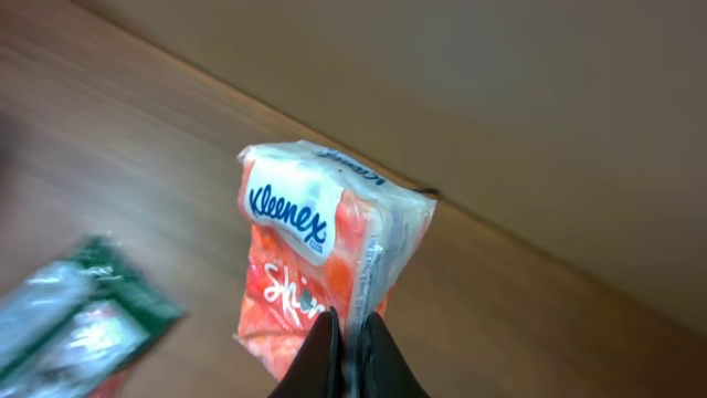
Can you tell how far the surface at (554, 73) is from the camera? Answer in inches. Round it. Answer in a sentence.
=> Looking through the camera, the surface at (554, 73) is about 11 in away.
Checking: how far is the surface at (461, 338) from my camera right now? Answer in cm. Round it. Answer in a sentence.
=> In this image, the depth of the surface at (461, 338) is roughly 42 cm.
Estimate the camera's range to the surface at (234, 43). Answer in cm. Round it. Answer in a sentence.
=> The distance between the lens and the surface at (234, 43) is 44 cm.
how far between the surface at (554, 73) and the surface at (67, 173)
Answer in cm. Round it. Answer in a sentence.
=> The vector from the surface at (554, 73) to the surface at (67, 173) has a length of 51 cm.
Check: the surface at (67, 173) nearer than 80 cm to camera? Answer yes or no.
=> yes
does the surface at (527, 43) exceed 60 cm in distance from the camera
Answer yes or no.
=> no
